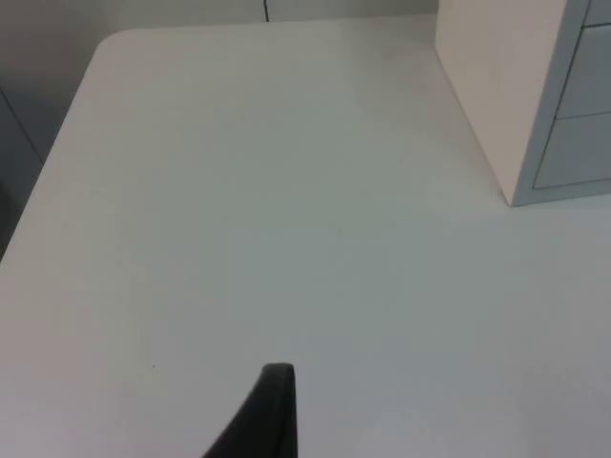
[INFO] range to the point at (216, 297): 0.477 m.
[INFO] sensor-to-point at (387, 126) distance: 0.598 m.
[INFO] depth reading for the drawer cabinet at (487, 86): 0.527 m.
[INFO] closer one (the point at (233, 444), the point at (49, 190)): The point at (233, 444).
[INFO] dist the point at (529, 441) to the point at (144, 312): 0.298 m.
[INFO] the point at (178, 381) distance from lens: 0.431 m.
